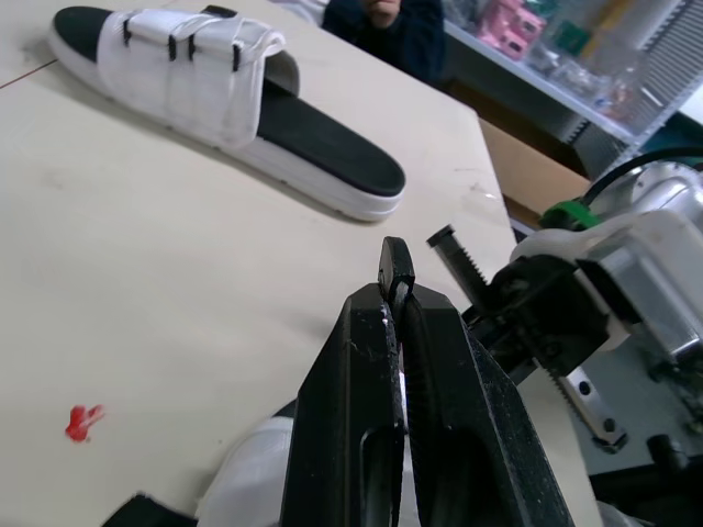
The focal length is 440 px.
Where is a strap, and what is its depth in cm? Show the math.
Pixel: (183, 68)
Edges: (100, 41), (260, 91)
Size in the image = sqrt((260 - 100)^2 + (91 - 41)^2) = 168 px
Physical size: about 10.0 cm
Depth = focal length * physical size / size in the image = 440 * 10.0 / 168 = 26.2 cm
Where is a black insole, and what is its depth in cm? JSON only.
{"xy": [291, 125], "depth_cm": 32.1}
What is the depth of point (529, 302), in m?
0.181
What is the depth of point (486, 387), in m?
0.066
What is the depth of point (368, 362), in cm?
6.6
